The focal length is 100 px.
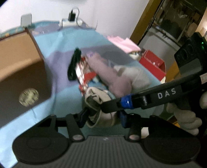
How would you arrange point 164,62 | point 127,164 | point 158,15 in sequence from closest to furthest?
point 127,164, point 164,62, point 158,15

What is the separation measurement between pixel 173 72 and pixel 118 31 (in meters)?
1.016

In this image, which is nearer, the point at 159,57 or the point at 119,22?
the point at 119,22

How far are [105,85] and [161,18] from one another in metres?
2.511

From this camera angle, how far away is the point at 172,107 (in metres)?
0.123

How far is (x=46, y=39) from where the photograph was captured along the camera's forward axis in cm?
35.3

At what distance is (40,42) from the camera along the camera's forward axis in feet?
1.074

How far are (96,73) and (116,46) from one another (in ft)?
1.153

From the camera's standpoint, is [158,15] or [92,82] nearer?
[92,82]

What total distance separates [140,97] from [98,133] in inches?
5.29

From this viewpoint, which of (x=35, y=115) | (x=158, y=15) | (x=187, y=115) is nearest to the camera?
(x=187, y=115)

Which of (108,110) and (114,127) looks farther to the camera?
(114,127)

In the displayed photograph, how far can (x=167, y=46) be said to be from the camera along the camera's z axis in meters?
1.950

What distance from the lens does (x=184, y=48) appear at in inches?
4.84

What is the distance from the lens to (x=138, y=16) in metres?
1.089

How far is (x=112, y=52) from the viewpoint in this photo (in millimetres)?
448

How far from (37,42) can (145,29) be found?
1.655 meters

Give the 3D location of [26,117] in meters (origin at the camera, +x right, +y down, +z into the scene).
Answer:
(-0.169, 0.068, 0.142)

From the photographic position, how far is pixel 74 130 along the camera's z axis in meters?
0.067

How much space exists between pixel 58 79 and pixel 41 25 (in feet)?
1.774

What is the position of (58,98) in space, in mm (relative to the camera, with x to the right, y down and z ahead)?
(-112, 30, 203)

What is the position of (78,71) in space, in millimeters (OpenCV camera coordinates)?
(-69, -36, 226)

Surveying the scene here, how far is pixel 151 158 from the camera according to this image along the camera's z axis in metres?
0.037
